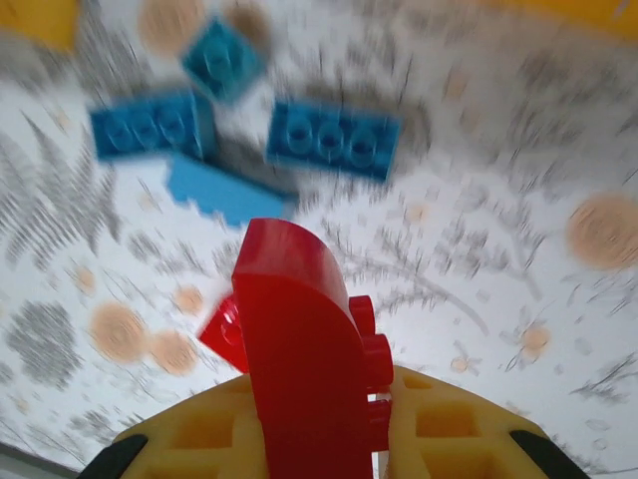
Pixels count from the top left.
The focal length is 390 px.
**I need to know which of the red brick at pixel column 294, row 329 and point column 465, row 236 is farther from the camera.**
Point column 465, row 236.

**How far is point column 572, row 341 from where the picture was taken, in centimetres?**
20.5 cm.

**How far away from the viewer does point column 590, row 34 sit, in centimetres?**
18.4 cm.

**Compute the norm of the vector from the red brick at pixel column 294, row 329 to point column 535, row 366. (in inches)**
My estimate is 7.9 in.

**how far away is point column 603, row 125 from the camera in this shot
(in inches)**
7.4 in from the camera.

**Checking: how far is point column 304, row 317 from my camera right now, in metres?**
That's 0.061 m.

